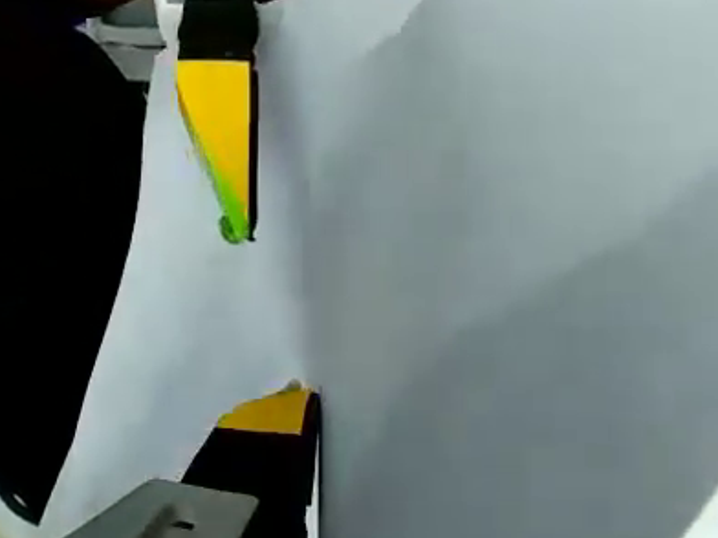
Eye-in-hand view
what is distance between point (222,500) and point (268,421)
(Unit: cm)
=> 4.0 centimetres
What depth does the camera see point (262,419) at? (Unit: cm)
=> 9.9 centimetres
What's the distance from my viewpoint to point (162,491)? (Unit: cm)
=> 5.6 centimetres
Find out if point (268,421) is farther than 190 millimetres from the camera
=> no
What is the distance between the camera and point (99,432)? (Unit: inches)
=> 5.9 inches
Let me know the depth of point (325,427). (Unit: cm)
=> 11.6 centimetres
